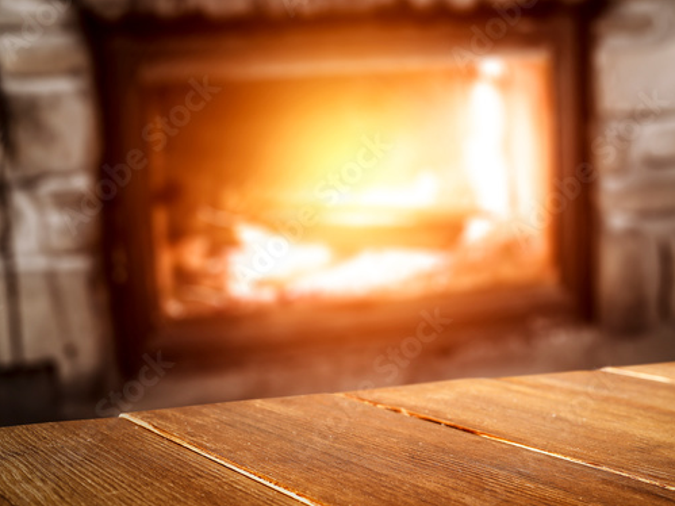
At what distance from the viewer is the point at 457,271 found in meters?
2.85

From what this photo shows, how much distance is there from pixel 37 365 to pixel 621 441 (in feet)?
6.55

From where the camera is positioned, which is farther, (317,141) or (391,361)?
(317,141)

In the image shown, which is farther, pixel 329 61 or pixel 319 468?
pixel 329 61

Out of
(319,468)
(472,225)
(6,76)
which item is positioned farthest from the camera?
(472,225)

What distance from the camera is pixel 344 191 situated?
3.10 metres

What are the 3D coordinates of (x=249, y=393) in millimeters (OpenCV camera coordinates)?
(-243, 395, 2516)

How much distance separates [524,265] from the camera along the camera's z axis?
2.84 meters

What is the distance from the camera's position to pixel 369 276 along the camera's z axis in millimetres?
2897

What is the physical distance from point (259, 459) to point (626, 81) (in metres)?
2.07

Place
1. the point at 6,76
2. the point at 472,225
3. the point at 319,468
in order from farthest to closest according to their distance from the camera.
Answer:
the point at 472,225 → the point at 6,76 → the point at 319,468

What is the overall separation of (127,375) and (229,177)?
83cm

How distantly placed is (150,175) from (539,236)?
49.1 inches

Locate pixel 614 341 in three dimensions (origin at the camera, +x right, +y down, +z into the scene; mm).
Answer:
(857, 275, 2604)

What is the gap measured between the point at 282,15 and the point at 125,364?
1.09m

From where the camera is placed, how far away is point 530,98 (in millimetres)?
2764

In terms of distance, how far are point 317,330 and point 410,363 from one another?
30cm

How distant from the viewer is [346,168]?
122 inches

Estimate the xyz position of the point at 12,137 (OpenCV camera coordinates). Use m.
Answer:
(-0.83, -0.30, 2.34)

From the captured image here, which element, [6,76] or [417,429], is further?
[6,76]

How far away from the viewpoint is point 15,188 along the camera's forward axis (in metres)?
2.36

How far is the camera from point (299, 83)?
3048mm

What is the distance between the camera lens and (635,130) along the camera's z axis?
2.49m
